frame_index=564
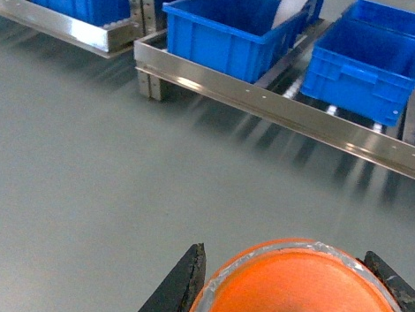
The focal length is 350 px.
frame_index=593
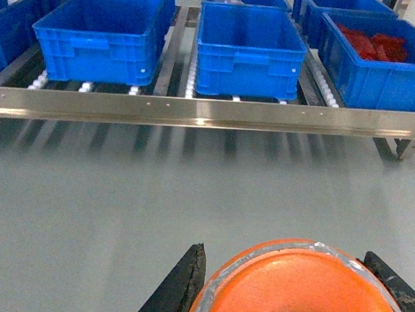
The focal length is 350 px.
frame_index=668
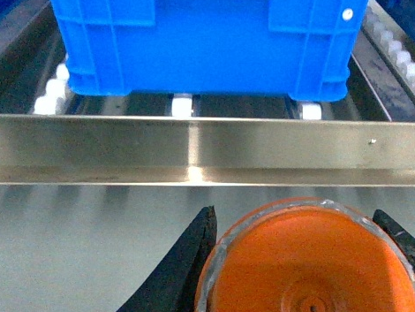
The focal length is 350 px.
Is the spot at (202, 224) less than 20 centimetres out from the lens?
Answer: yes
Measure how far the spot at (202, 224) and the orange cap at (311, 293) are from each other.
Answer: 3.1 centimetres
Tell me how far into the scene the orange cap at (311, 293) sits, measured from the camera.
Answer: 6.4 centimetres
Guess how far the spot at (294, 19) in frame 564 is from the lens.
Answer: 125.4 centimetres
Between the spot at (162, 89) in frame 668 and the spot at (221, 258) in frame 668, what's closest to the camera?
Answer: the spot at (221, 258) in frame 668
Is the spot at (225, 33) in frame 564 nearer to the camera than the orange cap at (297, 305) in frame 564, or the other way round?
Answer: the orange cap at (297, 305) in frame 564
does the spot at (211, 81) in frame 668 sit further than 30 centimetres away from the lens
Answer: yes
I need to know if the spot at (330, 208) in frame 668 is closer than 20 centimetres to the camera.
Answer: yes
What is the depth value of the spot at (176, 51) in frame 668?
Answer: 35.1 centimetres
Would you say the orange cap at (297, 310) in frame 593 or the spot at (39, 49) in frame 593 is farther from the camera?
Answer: the spot at (39, 49) in frame 593
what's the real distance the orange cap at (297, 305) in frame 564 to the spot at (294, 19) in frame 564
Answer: 133.0 centimetres
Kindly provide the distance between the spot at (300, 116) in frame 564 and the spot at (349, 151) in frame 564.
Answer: 18.8 centimetres
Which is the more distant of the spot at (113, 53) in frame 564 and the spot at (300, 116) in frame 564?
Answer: the spot at (113, 53) in frame 564
